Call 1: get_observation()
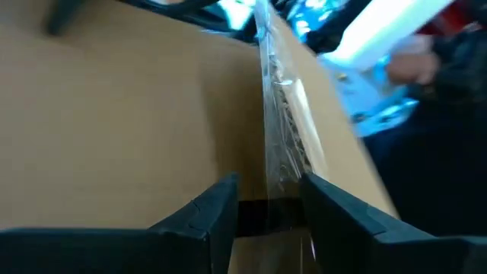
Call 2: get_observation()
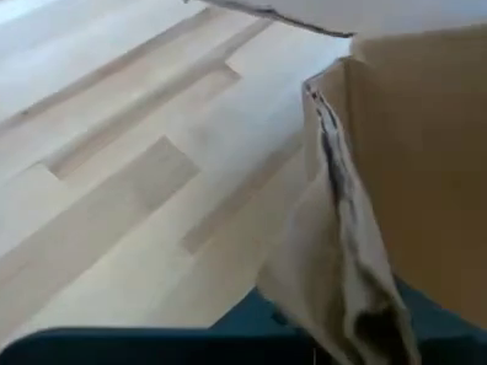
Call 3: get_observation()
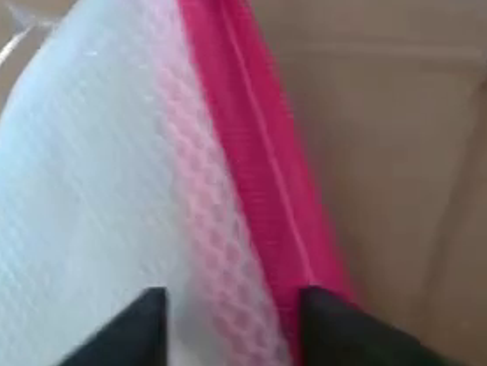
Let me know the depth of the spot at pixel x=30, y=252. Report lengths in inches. 6.1
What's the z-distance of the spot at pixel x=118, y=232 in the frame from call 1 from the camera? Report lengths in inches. 1.4
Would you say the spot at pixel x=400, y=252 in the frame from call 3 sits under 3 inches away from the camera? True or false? false
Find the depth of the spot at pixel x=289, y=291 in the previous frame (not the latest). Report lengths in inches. 2.7
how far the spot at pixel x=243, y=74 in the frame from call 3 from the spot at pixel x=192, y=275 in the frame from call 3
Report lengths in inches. 1.9
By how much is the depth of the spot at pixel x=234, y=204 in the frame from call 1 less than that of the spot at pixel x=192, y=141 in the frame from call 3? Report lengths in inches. 1.6
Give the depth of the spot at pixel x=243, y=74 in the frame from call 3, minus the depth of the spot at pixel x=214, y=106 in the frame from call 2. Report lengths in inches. -8.7
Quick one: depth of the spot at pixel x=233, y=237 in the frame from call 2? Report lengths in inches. 11.9
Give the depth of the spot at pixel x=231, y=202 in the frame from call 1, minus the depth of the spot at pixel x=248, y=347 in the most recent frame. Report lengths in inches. -1.2
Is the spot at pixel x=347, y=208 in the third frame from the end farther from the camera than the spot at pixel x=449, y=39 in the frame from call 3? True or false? false
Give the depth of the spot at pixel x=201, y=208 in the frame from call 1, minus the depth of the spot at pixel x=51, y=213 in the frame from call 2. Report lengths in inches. -8.6
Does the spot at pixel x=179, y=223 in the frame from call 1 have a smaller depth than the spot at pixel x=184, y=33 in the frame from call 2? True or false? true
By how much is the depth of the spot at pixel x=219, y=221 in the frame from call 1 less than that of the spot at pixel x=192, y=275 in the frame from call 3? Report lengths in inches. 2.2
